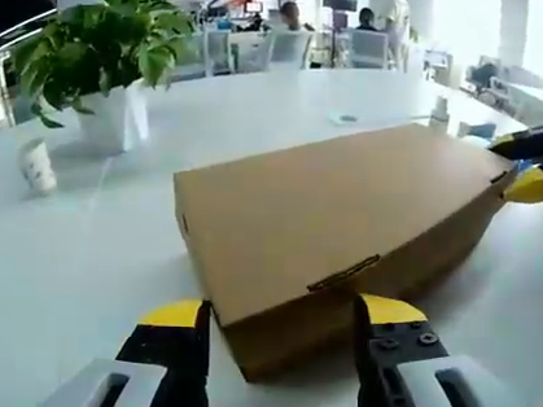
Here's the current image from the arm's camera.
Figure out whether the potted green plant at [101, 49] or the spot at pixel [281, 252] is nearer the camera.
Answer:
the spot at pixel [281, 252]
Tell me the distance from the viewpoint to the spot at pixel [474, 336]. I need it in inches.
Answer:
about 6.8 in
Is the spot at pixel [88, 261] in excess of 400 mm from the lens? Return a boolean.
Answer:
false
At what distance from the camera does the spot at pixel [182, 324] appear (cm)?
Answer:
about 9.0 cm
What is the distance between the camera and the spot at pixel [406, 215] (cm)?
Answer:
about 14.3 cm
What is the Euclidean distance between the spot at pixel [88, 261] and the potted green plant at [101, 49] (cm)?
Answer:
about 31.8 cm
